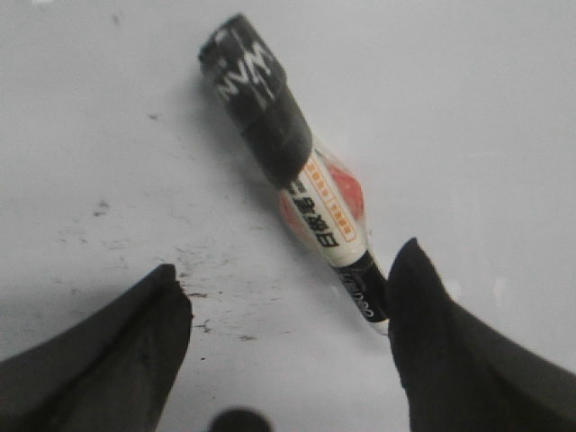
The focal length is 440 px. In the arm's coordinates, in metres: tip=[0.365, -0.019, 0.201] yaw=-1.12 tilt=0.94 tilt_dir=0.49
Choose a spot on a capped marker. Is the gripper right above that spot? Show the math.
Capped marker: at (293, 172)
Going straight down, the gripper lands at: (290, 398)
Gap right in the image ≈ 0.002 m
Gap up in the image ≈ 0.043 m
Image right, in the arm's axes = (cos(yaw), sin(yaw)) = (cos(-1.12), sin(-1.12)) = (0.436, -0.900)
Image up, in the arm's axes = (-sin(yaw), cos(yaw)) = (0.900, 0.436)
Move = gap right · image right + gap up · image up = 0.002 · (0.436, -0.900) + 0.043 · (0.900, 0.436) = (0.040, 0.017) m
Goal = tip + move = (0.365, -0.019) + (0.040, 0.017) = (0.405, -0.002) m
Distance to move = √(0.040² + 0.017²) = 0.043 m
Lined up (within 0.02 m)? 0.043 ≥ 0.02, so no
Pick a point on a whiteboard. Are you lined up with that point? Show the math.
Whiteboard: at (468, 107)
Going straight down, the gripper lands at: (290, 398)
Gap right in the image ≈ 0.062 m
Gap up in the image ≈ 0.075 m
Image right, in the arm's axes = (cos(yaw), sin(yaw)) = (cos(-1.12), sin(-1.12)) = (0.436, -0.900)
Image up, in the arm's axes = (-sin(yaw), cos(yaw)) = (0.900, 0.436)
Move = gap right · image right + gap up · image up = 0.062 · (0.436, -0.900) + 0.075 · (0.900, 0.436) = (0.095, -0.023) m
Goal = tip + move = (0.365, -0.019) + (0.095, -0.023) = (0.460, -0.042) m
Distance to move = √(0.095² + (-0.023)²) = 0.098 m
Lined up (within 0.02 m)? 0.098 ≥ 0.02, so no
